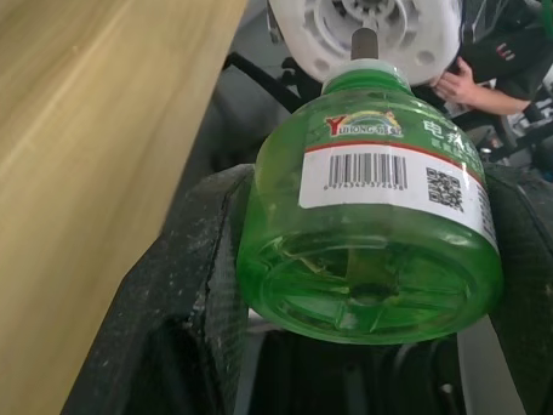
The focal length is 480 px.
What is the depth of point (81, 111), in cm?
30.0
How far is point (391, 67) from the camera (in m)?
0.104
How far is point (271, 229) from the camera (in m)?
0.068
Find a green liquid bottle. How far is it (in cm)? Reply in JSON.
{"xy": [368, 245], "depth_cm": 6.5}
